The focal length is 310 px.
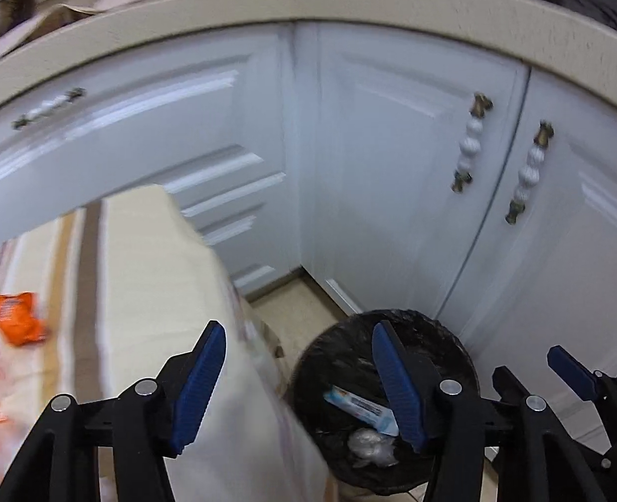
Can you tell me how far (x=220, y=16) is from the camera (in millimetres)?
347

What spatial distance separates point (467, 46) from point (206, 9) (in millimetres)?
354

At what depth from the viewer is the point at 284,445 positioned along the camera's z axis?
0.15 meters

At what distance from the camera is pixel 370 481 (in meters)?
0.31

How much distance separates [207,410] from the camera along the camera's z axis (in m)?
0.14

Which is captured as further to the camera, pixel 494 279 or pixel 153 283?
pixel 494 279

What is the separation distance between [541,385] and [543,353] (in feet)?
0.21

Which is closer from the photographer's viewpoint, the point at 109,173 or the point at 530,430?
the point at 530,430

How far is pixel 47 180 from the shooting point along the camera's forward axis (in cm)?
33.8

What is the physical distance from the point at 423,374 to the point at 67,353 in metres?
0.22

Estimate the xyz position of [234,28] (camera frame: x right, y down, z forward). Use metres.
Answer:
(-0.114, -0.354, 0.385)

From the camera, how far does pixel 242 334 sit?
0.21 meters

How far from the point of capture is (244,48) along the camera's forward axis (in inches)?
16.56

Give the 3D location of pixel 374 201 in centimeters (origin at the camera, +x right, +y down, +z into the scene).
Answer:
(11.0, -8.2, 50.3)

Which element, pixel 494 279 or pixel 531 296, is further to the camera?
pixel 494 279

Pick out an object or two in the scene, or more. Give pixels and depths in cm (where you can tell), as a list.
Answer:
- striped tablecloth [139, 253]: 23.5 cm
- white-and-blue tube [361, 408]: 42.0 cm
- beige countertop [349, 3]: 30.9 cm
- crumpled clear wad [372, 448]
- black bag [424, 322]: 44.4 cm

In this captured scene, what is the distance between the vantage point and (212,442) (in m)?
0.13

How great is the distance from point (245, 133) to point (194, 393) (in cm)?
52.6
